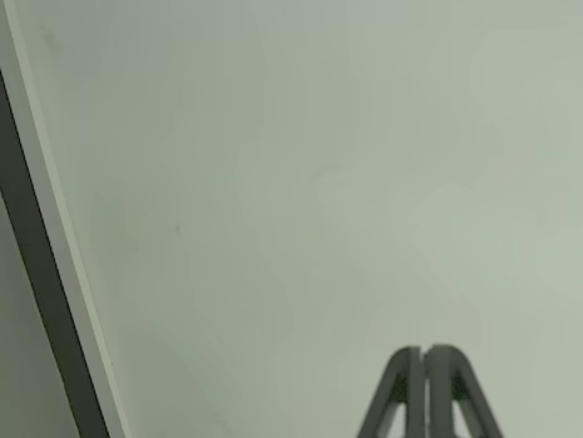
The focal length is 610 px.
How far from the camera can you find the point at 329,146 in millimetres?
674

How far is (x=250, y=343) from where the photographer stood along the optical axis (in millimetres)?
787

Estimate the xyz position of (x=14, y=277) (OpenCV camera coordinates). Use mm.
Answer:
(-323, 74, 793)

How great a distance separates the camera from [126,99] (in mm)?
708

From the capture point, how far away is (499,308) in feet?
2.276

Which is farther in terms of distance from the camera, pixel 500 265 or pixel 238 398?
pixel 238 398

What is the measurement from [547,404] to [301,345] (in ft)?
1.073

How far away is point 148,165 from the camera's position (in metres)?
0.729

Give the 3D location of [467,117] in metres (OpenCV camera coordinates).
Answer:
(0.181, -0.105, 0.631)

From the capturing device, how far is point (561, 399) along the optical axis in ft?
2.359

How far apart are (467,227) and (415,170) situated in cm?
8.7

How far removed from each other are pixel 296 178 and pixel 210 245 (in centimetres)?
13.5

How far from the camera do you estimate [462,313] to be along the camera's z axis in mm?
707

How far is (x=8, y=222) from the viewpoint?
788 mm

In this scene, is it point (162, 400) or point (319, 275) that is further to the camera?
point (162, 400)

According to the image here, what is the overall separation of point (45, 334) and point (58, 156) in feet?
0.796

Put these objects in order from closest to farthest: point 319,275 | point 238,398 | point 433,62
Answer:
point 433,62 → point 319,275 → point 238,398

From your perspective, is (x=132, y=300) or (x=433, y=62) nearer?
(x=433, y=62)

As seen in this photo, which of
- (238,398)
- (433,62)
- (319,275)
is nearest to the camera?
(433,62)

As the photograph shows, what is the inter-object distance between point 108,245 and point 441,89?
16.79 inches

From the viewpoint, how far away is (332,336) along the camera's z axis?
29.77 inches

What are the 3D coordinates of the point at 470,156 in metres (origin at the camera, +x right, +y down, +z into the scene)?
(0.189, -0.068, 0.643)

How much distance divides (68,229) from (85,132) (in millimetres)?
119
